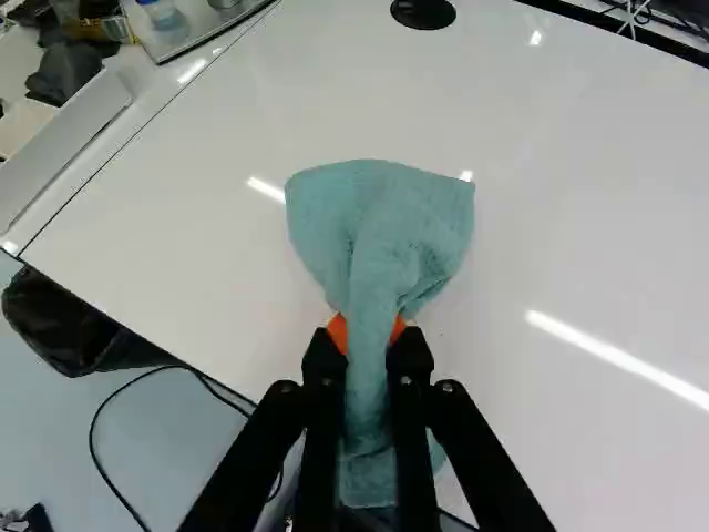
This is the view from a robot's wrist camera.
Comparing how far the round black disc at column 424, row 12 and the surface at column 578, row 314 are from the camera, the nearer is the surface at column 578, row 314.
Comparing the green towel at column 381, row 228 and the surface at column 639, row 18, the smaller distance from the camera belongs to the green towel at column 381, row 228.
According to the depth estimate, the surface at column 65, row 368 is five hundred forty-nine millimetres from the camera.
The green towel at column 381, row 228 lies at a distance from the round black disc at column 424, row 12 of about three hundred seventy-eight millimetres.
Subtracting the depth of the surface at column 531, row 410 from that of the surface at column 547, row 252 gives forty-three millimetres.
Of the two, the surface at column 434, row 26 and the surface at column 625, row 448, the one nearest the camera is the surface at column 625, row 448.
